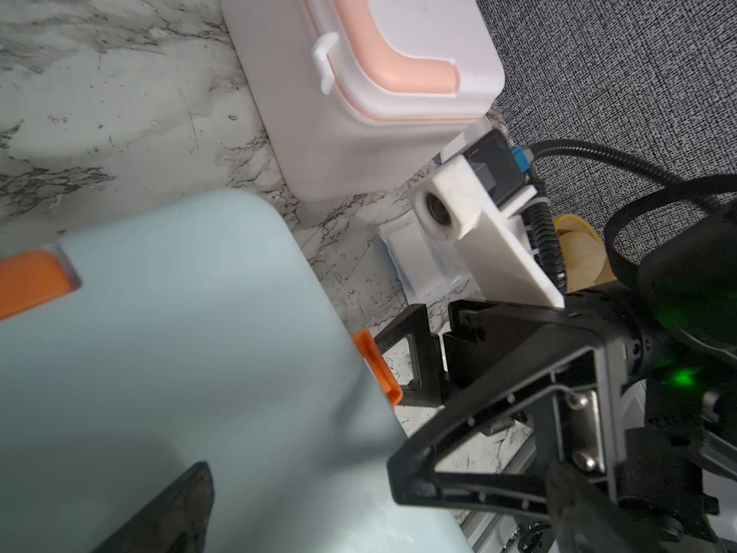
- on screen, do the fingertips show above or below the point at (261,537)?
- Above
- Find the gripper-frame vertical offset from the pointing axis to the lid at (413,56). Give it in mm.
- 115 mm up
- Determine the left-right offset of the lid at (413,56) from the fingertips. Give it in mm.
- 26 mm to the right
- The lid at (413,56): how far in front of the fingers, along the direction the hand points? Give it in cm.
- Roughly 18.3 cm
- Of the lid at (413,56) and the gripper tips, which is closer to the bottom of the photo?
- The gripper tips
